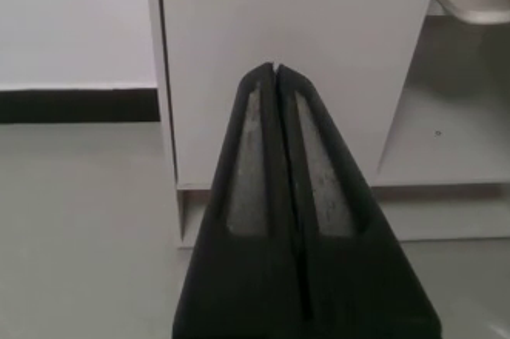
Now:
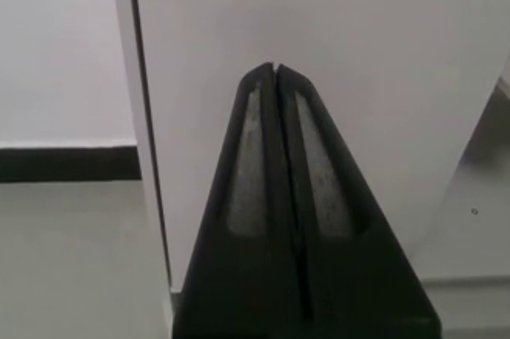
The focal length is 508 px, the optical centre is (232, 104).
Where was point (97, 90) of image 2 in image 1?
[115, 34]
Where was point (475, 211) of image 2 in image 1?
[439, 132]
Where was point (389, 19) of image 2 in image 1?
out of view
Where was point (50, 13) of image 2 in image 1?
out of view
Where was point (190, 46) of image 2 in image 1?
out of view
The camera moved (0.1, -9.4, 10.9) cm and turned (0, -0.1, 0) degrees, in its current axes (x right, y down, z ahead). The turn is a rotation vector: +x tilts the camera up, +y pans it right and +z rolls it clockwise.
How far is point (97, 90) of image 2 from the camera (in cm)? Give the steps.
Same point in image 1: (115, 34)
Lens distortion: small
Corrected for the turn = (115, 34) rotated by (0, 0.1, 0) degrees = (116, 34)
Parallax in y = 34 - 90 = -56 px
Pixels from centre = 34 - 104 = -70 px
Depth = (focal length × move down - pixels from centre × move ahead) / parallax = (508 × (-9.4) - (-70) × 10.9) / (-56) = (-4775.2 - (-763)) / (-56) = -4012.2 / (-56) = 71.6 cm
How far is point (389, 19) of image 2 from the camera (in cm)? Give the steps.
Same point in image 1: out of view, so can't triangulate
Depth by eye ≈ 31.6 cm
